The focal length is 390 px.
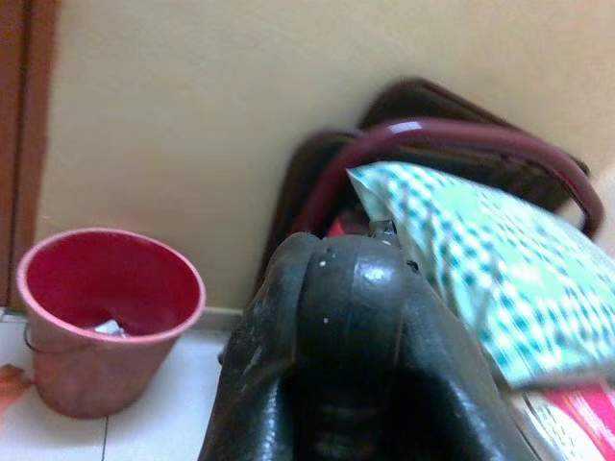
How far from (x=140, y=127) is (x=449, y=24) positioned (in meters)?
0.590

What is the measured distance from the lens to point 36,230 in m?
0.760

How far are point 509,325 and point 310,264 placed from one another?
432 millimetres

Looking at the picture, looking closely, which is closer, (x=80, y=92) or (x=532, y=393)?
(x=532, y=393)

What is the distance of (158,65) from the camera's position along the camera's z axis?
645mm

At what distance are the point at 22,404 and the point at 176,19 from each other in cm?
74.2

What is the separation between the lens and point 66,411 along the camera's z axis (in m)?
0.735

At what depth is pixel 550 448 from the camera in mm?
420

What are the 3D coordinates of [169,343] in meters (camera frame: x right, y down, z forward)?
(-0.250, 0.213, 0.694)

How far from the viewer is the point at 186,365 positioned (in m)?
0.899

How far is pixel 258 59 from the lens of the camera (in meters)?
0.675

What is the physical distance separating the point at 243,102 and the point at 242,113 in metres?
0.021

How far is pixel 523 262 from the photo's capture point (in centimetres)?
50.2

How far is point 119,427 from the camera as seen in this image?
0.759 m

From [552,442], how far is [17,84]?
87.2cm

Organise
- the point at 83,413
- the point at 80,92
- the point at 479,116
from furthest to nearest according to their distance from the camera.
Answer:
the point at 479,116
the point at 83,413
the point at 80,92

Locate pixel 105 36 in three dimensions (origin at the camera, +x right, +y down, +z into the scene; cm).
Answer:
(-31.8, -29.1, 60.6)

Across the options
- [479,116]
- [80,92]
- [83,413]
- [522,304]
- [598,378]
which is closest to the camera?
[522,304]

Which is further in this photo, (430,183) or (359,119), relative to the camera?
(359,119)

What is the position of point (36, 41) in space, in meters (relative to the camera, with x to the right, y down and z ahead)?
(-0.407, -0.270, 0.582)

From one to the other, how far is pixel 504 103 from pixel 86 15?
801 millimetres

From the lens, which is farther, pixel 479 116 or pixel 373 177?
pixel 479 116

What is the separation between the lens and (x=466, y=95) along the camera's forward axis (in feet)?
2.680
